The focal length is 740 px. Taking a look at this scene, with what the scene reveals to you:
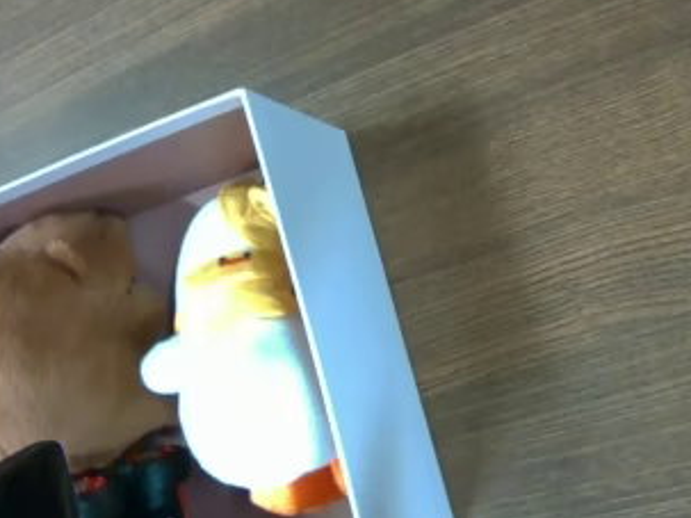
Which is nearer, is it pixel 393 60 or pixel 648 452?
pixel 648 452

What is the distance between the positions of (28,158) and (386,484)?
0.898 ft

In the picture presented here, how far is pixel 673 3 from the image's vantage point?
0.291m

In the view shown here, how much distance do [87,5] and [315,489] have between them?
281 mm

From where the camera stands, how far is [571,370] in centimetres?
30.7

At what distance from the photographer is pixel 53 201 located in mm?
333

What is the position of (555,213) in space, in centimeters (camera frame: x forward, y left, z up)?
(31.0, -9.1, 2.0)

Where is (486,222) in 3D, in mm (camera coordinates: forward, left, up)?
(322, -63, 16)

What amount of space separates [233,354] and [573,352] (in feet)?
0.454

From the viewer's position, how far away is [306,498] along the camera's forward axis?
0.310m

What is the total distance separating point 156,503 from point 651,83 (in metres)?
0.274

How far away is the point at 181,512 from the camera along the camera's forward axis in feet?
1.150

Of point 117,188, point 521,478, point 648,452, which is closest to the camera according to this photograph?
point 648,452

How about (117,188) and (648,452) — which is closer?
(648,452)

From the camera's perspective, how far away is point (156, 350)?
321mm

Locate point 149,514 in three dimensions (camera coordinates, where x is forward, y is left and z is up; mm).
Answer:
(328, 80, -106)

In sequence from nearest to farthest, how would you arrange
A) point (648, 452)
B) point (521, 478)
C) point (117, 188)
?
point (648, 452)
point (521, 478)
point (117, 188)

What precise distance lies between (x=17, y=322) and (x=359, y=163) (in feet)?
0.506

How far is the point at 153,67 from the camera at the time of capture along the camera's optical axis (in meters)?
0.393

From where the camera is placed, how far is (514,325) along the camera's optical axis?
12.46 inches

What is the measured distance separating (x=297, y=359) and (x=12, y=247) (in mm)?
130

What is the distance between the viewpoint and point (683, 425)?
0.288m

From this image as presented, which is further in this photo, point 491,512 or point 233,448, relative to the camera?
point 491,512
